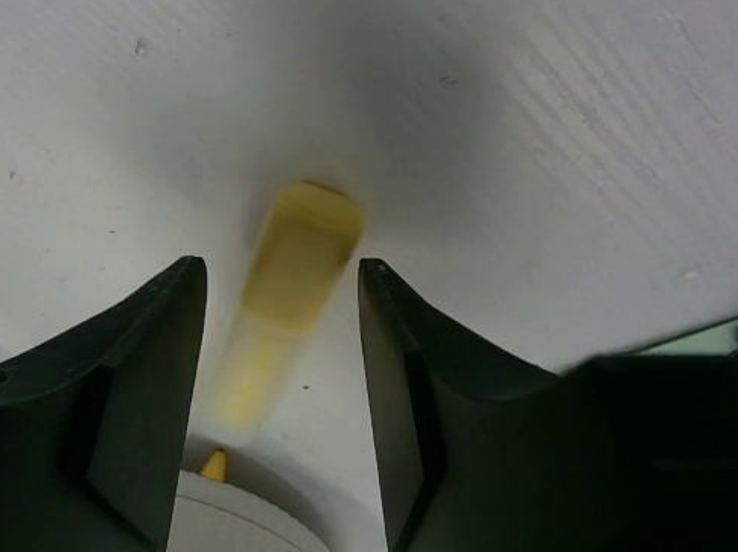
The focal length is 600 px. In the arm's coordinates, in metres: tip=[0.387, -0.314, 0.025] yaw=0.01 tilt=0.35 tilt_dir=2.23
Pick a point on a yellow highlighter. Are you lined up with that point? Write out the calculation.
Yellow highlighter: pixel (315, 225)
Where the gripper would land: (280, 272)
Offset right in the picture: about 0.009 m
Offset up in the picture: about 0.015 m
Picture right, in the arm's axes = (cos(yaw), sin(yaw)) = (cos(0.01), sin(0.01)) = (1.000, 0.010)
Picture up, in the arm's axes = (-sin(yaw), cos(yaw)) = (-0.010, 1.000)
Move = offset right * picture right + offset up * picture up = 0.009 * (1.000, 0.010) + 0.015 * (-0.010, 1.000) = (0.009, 0.015) m
Goal = tip + move = (0.387, -0.314) + (0.009, 0.015) = (0.396, -0.299) m
Distance to move = sqrt(0.009^2 + 0.015^2) = 0.017 m
Lined up (within 0.02 m)? 0.017 < 0.02, so yes
